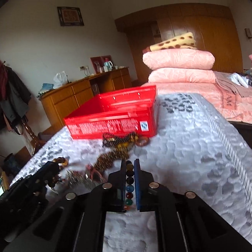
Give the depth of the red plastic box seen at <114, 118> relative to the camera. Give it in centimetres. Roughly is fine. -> Looks like 25 centimetres.
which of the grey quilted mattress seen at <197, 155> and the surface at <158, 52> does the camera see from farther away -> The surface at <158, 52> is the more distant one.
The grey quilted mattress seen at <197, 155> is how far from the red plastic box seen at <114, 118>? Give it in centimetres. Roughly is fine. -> It comes to 18 centimetres.
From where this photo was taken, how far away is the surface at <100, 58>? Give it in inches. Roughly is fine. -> Looks like 103 inches.
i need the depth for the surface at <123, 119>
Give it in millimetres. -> Somewhere near 245 millimetres.
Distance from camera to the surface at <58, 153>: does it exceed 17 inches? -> no
